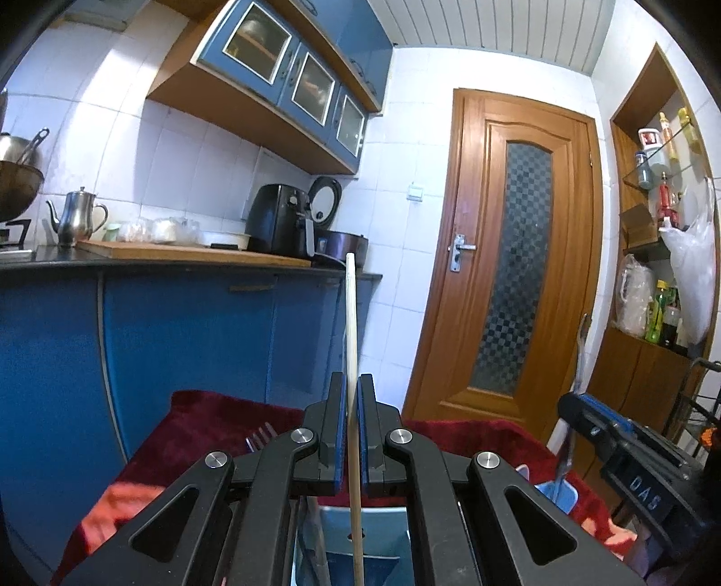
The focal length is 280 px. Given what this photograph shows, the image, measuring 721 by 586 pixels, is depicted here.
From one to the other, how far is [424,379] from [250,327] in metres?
0.976

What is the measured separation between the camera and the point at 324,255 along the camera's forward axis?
3.812 feet

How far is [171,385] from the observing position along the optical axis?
1.508 ft

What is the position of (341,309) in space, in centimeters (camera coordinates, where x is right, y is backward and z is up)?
(-5.1, -113.6, -0.6)

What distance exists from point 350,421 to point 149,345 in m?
0.470

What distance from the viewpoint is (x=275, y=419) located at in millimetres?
358

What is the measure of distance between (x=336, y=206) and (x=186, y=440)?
1388 mm

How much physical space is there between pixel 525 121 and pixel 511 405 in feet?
4.908

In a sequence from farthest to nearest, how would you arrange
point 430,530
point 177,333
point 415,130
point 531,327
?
1. point 415,130
2. point 531,327
3. point 177,333
4. point 430,530

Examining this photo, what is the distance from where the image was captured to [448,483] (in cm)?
5.8

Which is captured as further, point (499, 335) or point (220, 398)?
point (499, 335)

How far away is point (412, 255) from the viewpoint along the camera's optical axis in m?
1.356

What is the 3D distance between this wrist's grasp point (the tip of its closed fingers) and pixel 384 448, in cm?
5.4

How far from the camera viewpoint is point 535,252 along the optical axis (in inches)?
43.56

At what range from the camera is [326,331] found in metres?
1.055

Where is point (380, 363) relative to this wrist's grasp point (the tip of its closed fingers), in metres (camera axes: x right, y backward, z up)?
(0.140, -1.334, -0.262)

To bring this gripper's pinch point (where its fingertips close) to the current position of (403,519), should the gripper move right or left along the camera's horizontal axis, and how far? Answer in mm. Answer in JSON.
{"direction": "right", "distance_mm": 28}

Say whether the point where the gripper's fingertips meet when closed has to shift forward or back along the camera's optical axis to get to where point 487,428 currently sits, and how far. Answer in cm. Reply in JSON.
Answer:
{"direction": "forward", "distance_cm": 27.9}

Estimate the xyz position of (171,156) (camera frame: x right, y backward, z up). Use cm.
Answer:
(-65.8, -72.7, 54.5)

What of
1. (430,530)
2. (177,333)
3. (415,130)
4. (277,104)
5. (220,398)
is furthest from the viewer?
(415,130)

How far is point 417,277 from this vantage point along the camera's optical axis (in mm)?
1356

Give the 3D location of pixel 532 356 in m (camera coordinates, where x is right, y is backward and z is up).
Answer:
(0.869, -1.144, -0.233)

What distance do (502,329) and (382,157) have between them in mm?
1095

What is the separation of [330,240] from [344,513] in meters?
1.196

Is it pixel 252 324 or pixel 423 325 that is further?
pixel 423 325

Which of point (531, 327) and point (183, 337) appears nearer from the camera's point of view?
point (183, 337)

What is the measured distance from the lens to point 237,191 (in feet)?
3.511
